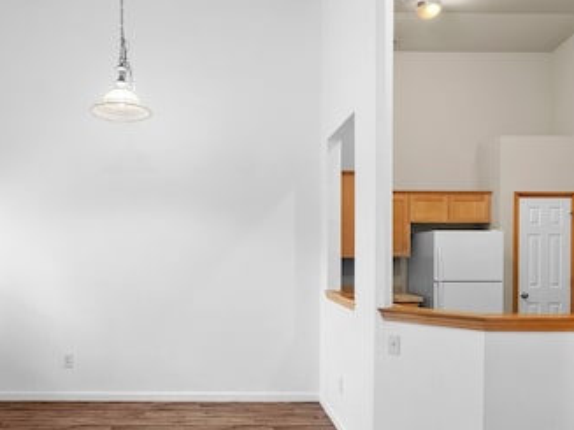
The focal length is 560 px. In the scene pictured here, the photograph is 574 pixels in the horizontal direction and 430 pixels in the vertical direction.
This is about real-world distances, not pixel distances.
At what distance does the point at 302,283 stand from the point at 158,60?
2.46 metres

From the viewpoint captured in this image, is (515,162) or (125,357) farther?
(515,162)

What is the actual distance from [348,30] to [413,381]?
257 cm

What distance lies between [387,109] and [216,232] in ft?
7.22

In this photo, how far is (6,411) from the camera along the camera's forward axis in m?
4.55

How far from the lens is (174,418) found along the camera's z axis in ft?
14.8

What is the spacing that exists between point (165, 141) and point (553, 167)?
4.28 m

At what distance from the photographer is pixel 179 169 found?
5.19 metres

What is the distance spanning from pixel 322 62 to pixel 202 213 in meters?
1.76

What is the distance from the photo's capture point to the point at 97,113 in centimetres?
402

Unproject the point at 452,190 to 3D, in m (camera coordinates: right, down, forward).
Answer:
(1.87, -0.26, 6.81)

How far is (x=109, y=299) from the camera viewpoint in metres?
5.05

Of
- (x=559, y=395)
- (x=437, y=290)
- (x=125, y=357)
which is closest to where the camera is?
(x=559, y=395)

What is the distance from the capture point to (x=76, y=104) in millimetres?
5126

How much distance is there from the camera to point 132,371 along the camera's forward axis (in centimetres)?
503

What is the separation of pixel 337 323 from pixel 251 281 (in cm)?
104

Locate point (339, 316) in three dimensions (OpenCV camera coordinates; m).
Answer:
(0.40, 0.81, 4.47)

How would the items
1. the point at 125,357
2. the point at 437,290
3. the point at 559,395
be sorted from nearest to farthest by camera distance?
1. the point at 559,395
2. the point at 125,357
3. the point at 437,290

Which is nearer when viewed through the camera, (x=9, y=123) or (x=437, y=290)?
(x=9, y=123)

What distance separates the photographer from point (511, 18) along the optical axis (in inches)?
253

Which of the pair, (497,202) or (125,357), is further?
(497,202)

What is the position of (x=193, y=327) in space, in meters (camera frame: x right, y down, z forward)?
(-0.87, 1.05, 5.13)

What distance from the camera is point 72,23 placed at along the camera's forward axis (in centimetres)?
517
